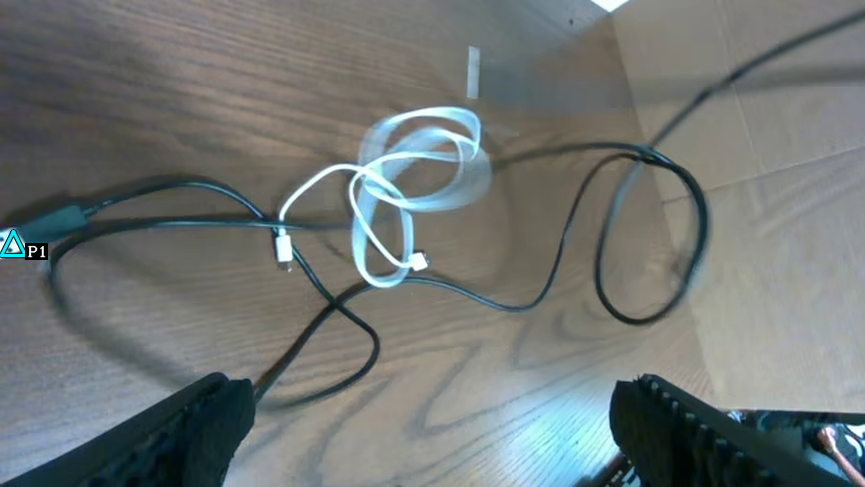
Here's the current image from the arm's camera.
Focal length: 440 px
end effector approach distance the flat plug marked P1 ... 4.7 inches
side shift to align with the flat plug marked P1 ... left: 8.0 inches
